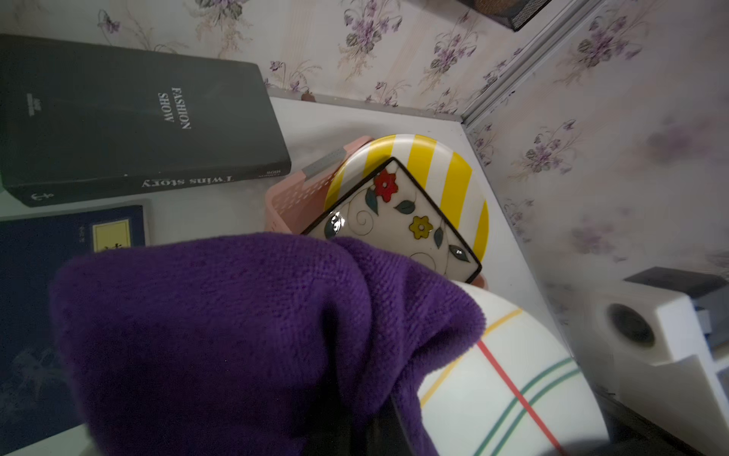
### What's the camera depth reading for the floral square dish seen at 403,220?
~14.9 inches

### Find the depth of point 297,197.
~14.1 inches

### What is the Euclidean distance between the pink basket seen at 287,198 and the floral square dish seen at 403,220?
~6.5 inches

